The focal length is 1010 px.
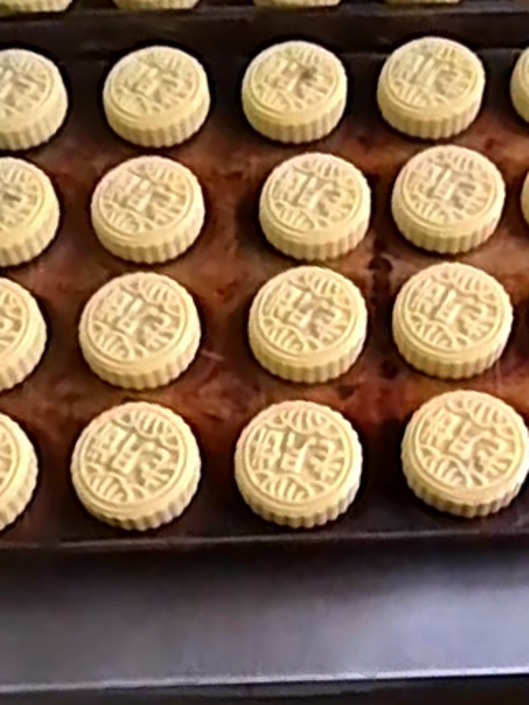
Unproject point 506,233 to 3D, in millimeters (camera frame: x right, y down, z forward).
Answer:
(160, -78, 673)

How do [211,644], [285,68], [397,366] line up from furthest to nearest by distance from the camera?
[285,68]
[397,366]
[211,644]

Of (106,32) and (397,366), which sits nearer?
(397,366)

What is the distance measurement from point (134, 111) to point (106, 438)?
0.250 metres

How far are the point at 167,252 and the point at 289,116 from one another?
0.133 m

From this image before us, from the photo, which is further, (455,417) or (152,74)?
(152,74)

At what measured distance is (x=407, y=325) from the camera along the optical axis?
617mm

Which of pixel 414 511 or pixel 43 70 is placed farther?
pixel 43 70

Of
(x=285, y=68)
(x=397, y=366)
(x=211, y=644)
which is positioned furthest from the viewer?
(x=285, y=68)

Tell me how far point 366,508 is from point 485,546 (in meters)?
0.076

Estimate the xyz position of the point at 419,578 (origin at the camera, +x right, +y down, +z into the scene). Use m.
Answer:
(0.092, 0.134, 0.586)

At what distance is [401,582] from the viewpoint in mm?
586

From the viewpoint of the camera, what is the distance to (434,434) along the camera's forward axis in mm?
574

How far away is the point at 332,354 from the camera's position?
2.005 ft

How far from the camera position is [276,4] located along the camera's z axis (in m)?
0.768

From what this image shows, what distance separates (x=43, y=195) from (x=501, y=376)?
0.318 m

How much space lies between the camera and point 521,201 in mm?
678

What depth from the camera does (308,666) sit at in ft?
1.853

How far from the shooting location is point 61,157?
72.6cm

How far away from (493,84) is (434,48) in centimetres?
4.9

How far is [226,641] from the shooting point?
573 mm

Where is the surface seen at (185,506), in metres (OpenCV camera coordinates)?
(-0.045, 0.089, 0.578)

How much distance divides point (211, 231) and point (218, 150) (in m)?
0.068
